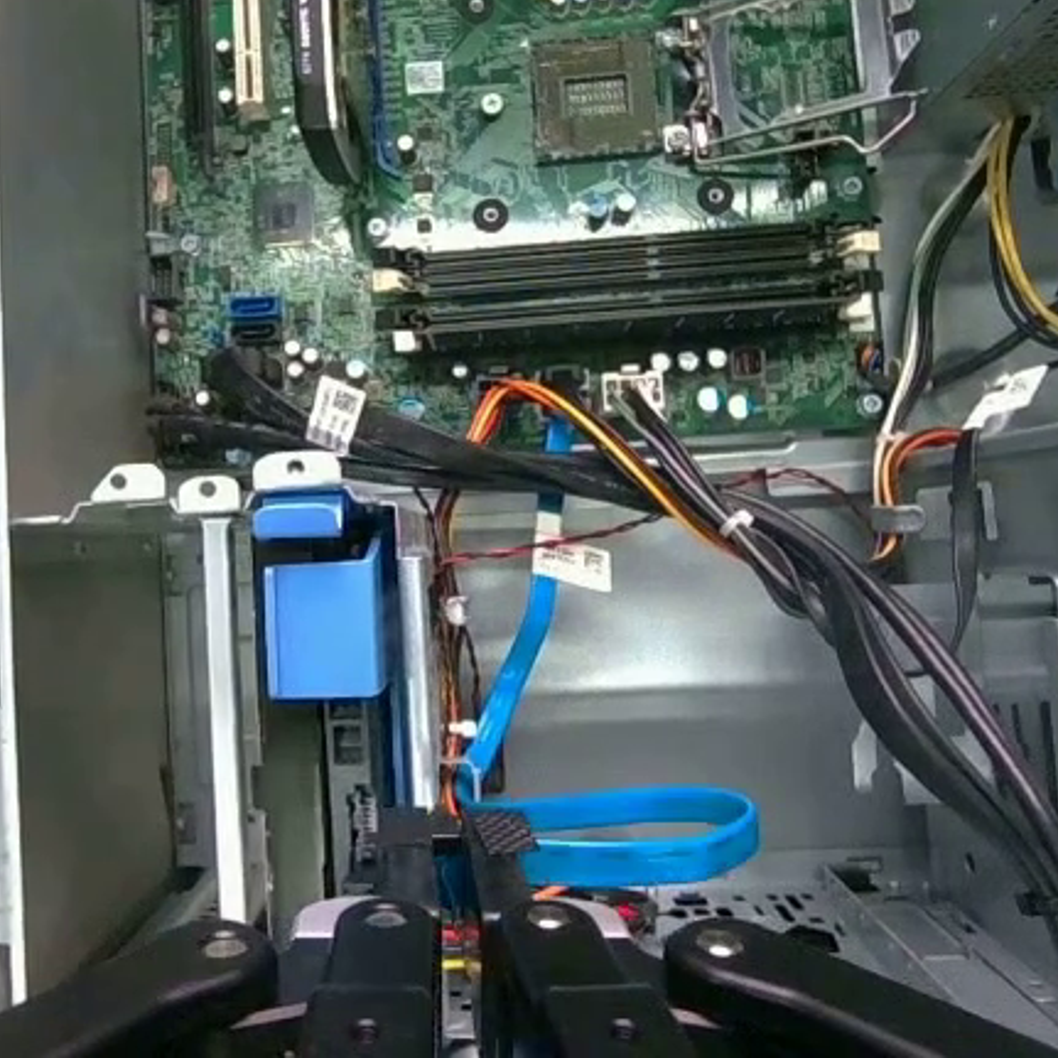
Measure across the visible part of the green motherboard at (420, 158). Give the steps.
Physical size ≈ 24.4 cm
Edge pixels: (148, 158), (862, 158)
Size in the image = 862 − 148 = 714 px
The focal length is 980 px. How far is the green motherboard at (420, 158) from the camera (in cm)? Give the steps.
Depth = focal length × physical size ÷ size in the image = 980 × 24.4 ÷ 714 = 33.5 cm
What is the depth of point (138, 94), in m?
0.344
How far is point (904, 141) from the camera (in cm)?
31.8
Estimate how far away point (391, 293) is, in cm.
32.1
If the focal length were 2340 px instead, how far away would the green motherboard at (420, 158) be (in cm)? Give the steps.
Depth = focal length × physical size ÷ size in the image = 2340 × 24.4 ÷ 714 = 80.0 cm
